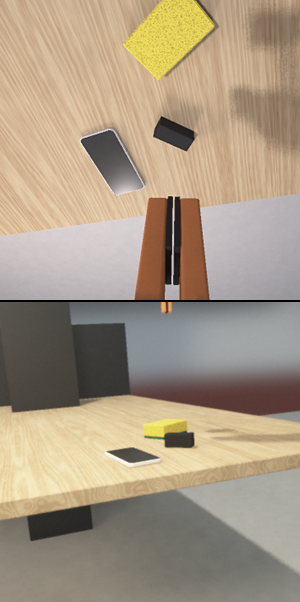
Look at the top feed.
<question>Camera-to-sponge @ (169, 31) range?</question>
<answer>318 millimetres</answer>
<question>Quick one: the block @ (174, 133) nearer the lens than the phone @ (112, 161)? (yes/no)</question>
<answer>yes</answer>
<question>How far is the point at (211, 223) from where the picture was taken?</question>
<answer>1578 millimetres</answer>
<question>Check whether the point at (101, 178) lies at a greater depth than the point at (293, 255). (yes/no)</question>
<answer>no</answer>
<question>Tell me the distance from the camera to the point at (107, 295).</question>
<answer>2172 millimetres</answer>
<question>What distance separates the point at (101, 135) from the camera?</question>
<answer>451 millimetres</answer>
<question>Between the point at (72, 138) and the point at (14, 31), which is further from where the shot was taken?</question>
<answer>the point at (72, 138)</answer>
